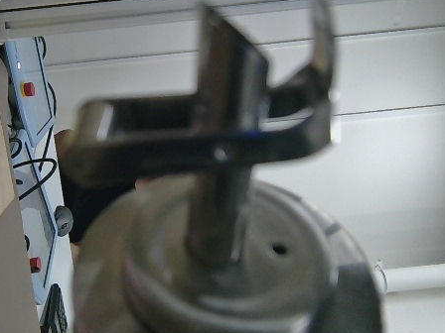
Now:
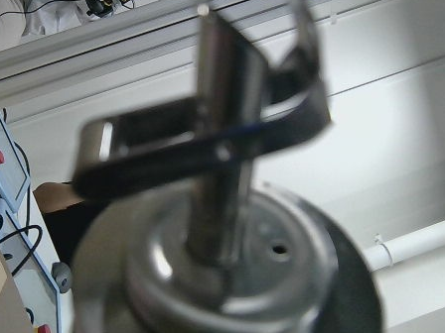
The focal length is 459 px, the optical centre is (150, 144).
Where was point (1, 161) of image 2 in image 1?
[31, 93]
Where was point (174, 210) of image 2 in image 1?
moved
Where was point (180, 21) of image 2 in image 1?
out of view
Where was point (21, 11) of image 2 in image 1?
out of view
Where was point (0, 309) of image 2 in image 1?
[1, 225]
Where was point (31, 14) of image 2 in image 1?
out of view
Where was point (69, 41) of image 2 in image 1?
out of view
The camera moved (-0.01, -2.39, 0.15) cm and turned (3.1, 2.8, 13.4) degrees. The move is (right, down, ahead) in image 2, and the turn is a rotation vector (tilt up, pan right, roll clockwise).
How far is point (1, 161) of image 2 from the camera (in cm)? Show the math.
In image 1: (31, 93)
Lens distortion: small
With the camera's turn undone = (31, 93) rotated by (-3.1, -2.8, -13.4) degrees = (1, 149)
Disparity in y = 149 - 161 = -12 px
Pixels from centre = 149 - 144 = 5 px
Depth = (focal length · move down - pixels from centre · move ahead) / disparity = (459 · (-2.39) - 5 · 0.15) / (-12) = (-1097.01 - 0.75) / (-12) = -1097.76 / (-12) = 91.5 cm
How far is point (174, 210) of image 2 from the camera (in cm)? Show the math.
In image 1: it moved, so can't triangulate
Depth by eye ≈ 16.0 cm
